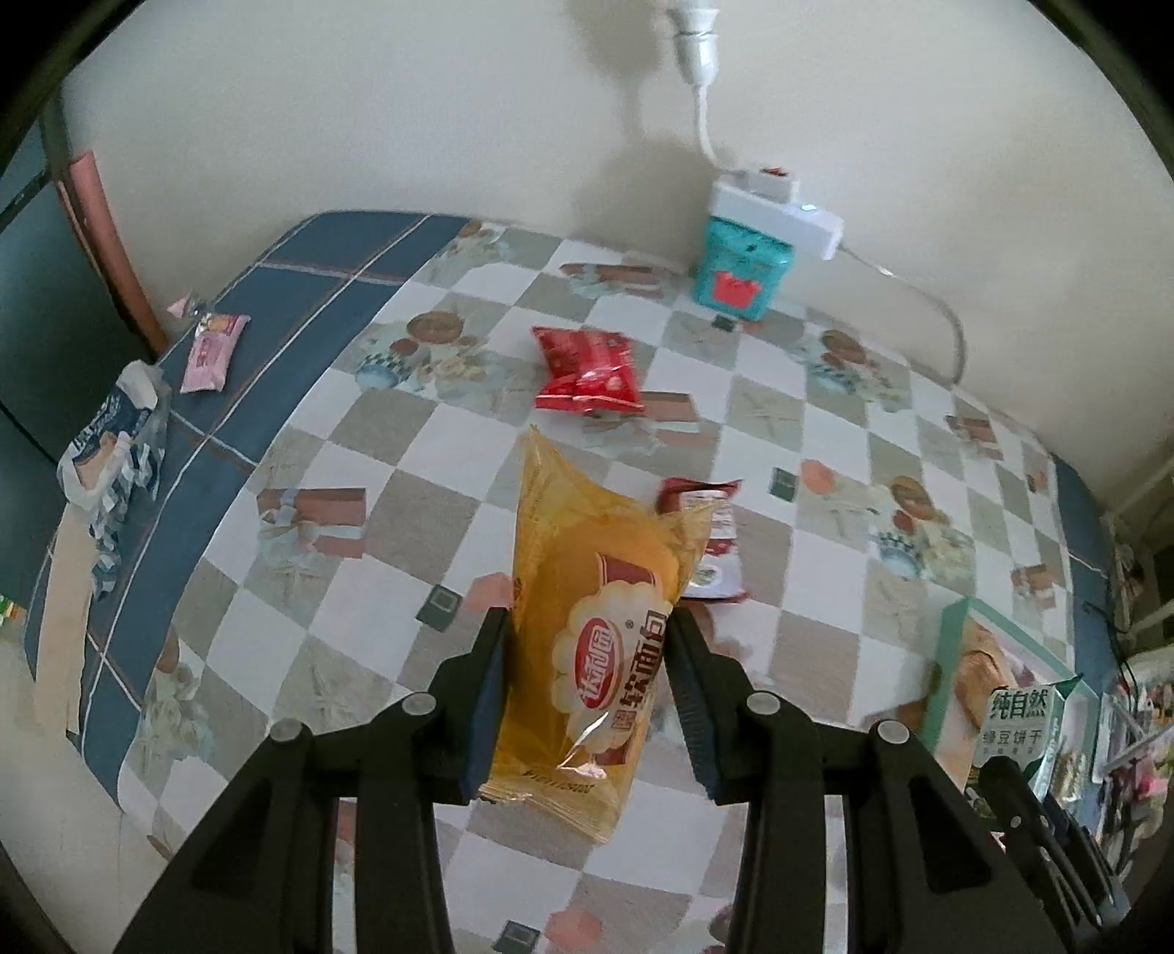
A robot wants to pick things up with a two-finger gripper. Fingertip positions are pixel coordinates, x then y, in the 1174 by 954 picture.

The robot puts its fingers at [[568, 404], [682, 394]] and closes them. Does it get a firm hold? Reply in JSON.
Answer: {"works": false, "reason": "finger_hits_object"}

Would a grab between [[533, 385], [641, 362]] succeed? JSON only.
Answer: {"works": true}

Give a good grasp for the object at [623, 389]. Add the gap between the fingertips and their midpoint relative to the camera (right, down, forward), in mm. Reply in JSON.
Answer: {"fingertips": [[525, 368], [641, 380]], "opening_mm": 84, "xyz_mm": [-2, -94, 315]}

